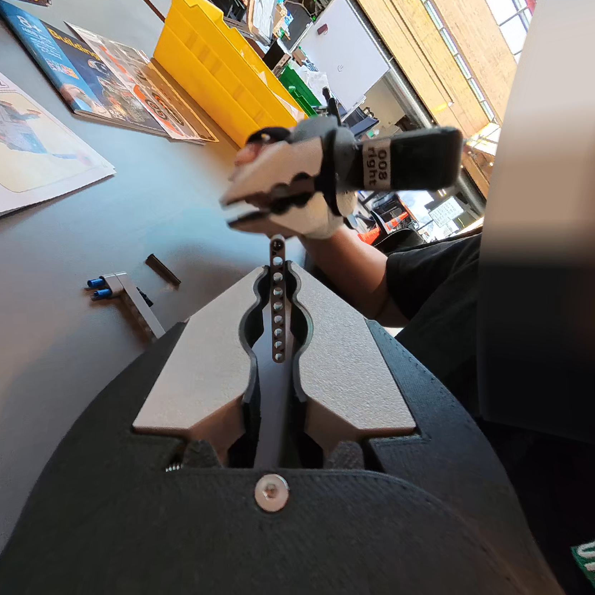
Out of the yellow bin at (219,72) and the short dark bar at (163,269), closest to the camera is the short dark bar.
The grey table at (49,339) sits 0.14 m from the camera.
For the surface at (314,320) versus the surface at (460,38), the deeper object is the surface at (460,38).
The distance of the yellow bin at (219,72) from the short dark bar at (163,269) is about 0.40 m.
